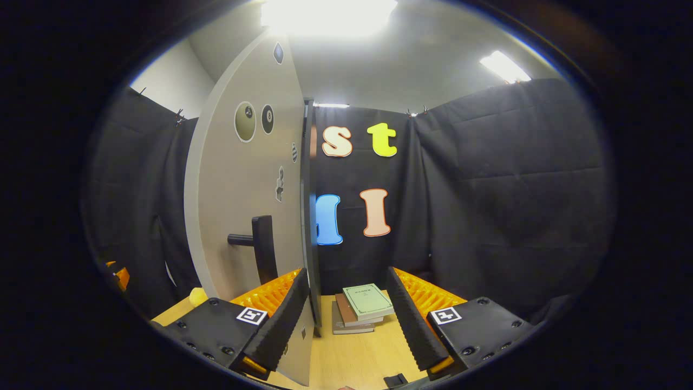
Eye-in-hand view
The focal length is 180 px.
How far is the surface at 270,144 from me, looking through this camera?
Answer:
I'd estimate 0.232 meters.
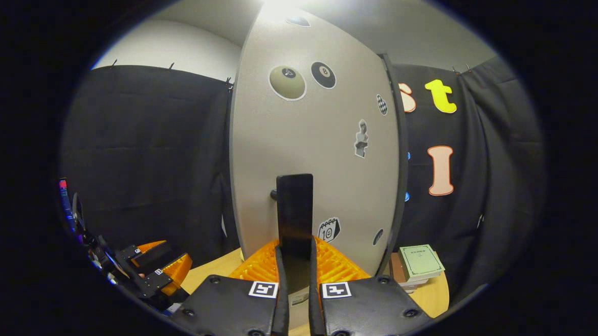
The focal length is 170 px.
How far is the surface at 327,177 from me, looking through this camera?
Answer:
I'd estimate 0.183 meters.
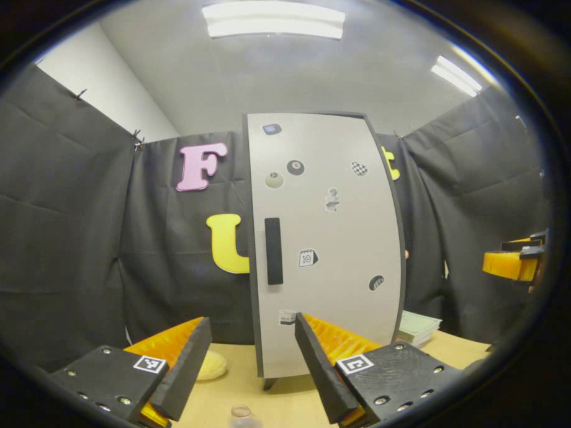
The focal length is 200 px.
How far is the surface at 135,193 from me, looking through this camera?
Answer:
I'd estimate 0.904 meters.
